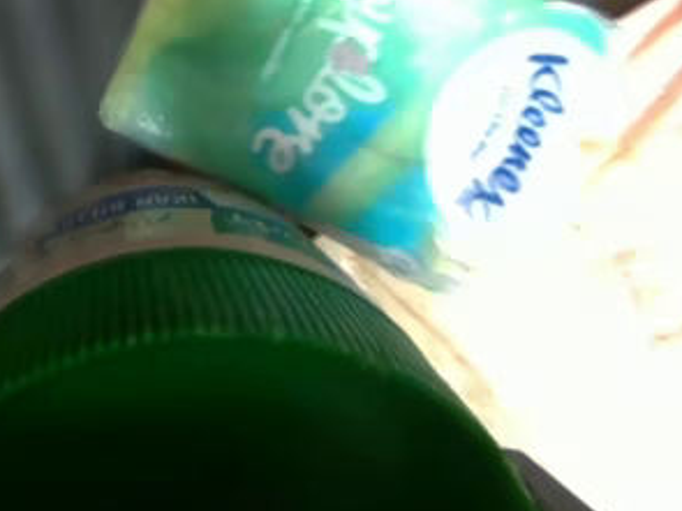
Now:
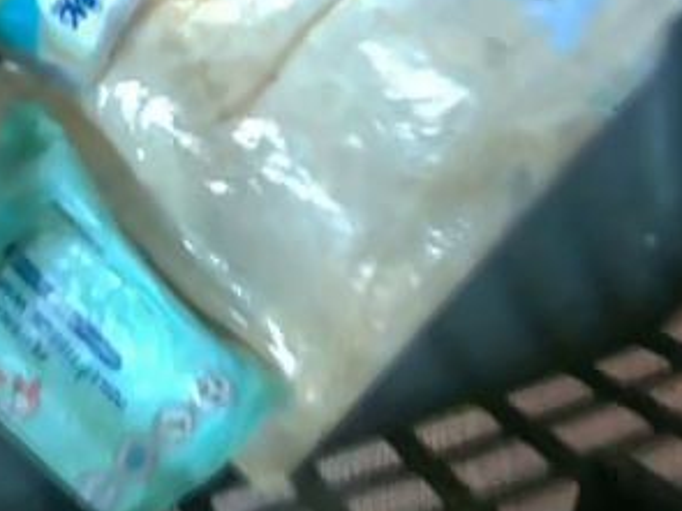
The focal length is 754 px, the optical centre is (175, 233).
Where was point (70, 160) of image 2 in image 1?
hidden
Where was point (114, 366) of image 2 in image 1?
out of view
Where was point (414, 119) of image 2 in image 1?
out of view
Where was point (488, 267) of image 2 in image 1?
out of view
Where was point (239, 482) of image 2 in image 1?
out of view
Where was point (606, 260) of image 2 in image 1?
out of view
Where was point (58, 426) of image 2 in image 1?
out of view
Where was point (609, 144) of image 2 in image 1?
out of view
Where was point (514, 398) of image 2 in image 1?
out of view
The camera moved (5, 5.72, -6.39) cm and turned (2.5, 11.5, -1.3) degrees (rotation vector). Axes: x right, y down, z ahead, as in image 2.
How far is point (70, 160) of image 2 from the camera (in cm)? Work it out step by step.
Match in image 1: hidden, so can't triangulate
Depth ≈ 20.4 cm
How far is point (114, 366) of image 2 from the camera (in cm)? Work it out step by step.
Match in image 1: out of view, so can't triangulate
Depth ≈ 21.3 cm
